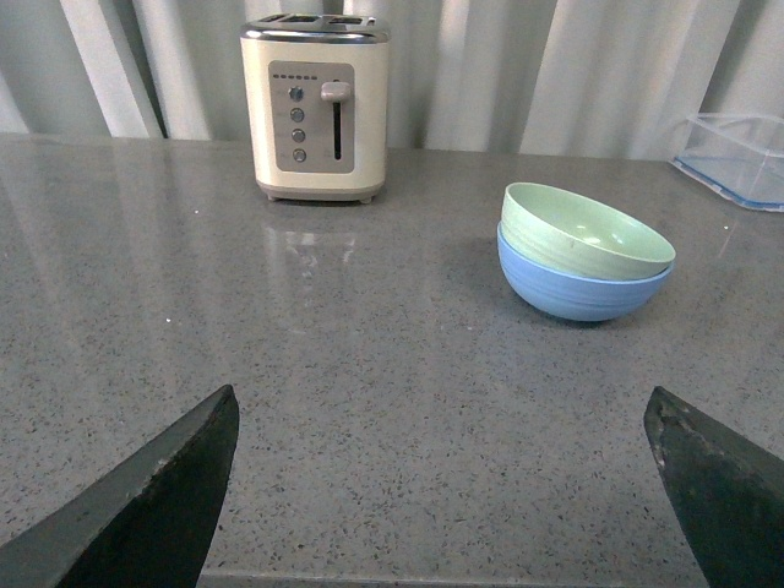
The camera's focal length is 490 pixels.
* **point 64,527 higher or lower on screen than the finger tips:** lower
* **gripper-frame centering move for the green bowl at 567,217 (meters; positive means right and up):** [0.150, -0.085]
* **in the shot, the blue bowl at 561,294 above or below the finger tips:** above
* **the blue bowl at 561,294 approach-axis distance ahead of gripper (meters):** 0.229
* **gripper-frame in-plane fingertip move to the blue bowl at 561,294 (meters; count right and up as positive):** [0.114, -0.102]
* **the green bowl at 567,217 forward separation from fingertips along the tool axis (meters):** 0.340
